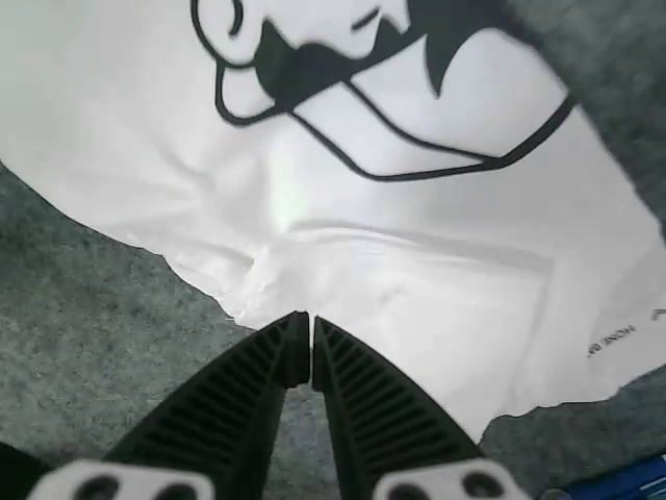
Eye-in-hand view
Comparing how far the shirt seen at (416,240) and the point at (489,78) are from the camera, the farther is the shirt seen at (416,240).
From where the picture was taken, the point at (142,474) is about 7.2cm away.
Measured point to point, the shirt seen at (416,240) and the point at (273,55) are 8.0cm apart.
